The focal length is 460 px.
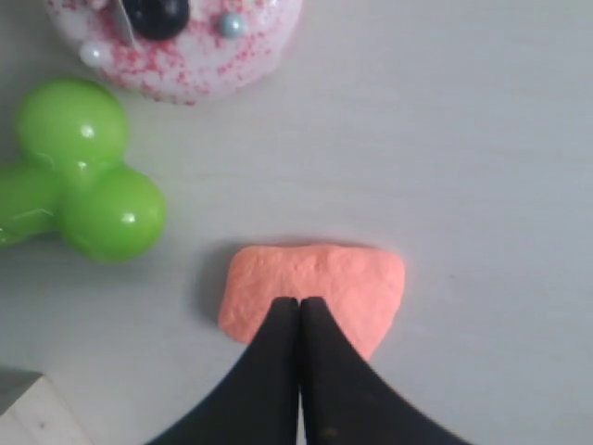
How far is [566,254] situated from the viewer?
0.15 metres

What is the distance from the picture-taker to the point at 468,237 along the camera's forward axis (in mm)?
153

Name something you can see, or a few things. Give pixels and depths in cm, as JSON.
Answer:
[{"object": "green bone toy", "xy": [79, 177], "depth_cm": 13.3}, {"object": "pink-and-white doughnut toy", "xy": [177, 42], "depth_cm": 10.9}]

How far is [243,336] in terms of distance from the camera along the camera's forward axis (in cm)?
15.6

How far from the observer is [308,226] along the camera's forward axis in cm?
15.7

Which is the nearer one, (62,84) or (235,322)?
(62,84)

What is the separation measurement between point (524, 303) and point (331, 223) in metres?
0.07

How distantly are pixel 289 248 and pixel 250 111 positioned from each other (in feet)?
0.16

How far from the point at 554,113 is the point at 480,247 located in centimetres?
4.7

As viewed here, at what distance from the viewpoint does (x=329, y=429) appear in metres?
0.06

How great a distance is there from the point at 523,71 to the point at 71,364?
192 mm

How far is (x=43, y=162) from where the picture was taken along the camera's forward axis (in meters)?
0.13

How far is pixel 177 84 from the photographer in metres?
0.12

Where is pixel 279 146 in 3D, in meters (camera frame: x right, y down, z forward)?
(-0.005, -0.020, 0.152)

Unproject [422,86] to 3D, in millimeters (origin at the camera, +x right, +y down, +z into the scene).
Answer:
(40, -37, 144)

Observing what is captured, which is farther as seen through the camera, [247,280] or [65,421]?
[65,421]

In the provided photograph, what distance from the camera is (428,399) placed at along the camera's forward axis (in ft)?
0.55

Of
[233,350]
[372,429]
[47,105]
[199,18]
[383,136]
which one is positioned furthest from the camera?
[233,350]
